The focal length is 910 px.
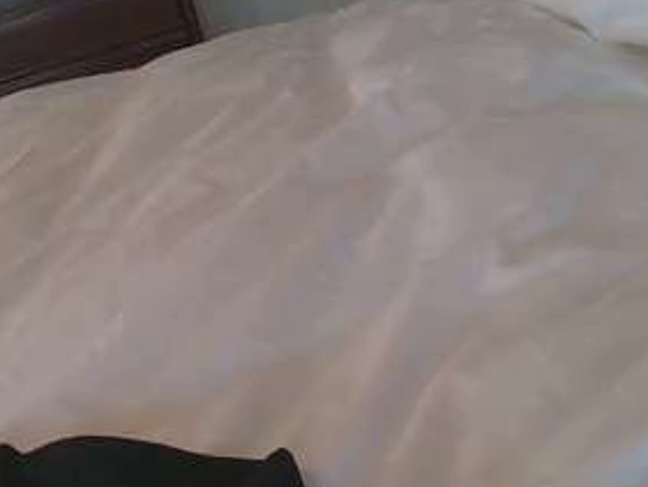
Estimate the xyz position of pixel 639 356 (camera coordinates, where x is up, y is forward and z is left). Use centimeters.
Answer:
(-4.8, 39.2, -13.1)

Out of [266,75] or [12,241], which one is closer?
[12,241]

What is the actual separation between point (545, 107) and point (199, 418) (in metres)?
0.401

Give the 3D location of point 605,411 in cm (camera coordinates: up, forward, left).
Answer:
(-6.6, 35.8, -10.8)

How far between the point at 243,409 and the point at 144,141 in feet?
1.890

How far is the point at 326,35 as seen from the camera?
128.9 cm

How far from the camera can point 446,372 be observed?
430mm

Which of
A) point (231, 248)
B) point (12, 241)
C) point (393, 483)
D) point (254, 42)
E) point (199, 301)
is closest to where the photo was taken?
point (393, 483)

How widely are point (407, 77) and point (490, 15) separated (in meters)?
0.204

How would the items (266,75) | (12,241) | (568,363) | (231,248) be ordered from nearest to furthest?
(568,363) < (231,248) < (12,241) < (266,75)

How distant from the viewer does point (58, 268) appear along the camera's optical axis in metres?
0.664

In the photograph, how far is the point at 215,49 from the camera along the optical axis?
4.586 feet

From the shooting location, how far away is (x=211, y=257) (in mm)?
606

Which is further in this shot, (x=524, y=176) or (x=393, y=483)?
(x=524, y=176)

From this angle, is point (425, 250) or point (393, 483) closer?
point (393, 483)

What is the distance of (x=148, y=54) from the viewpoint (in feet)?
9.695

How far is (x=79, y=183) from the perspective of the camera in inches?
34.66

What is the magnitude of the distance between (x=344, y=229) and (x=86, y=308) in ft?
0.582

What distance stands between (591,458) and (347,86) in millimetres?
673

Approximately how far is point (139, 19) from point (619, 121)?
2.478m

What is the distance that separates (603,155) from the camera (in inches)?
24.03

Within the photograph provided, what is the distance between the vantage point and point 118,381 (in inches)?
18.92

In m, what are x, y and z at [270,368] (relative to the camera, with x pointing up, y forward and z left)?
(-0.066, 0.471, 0.028)
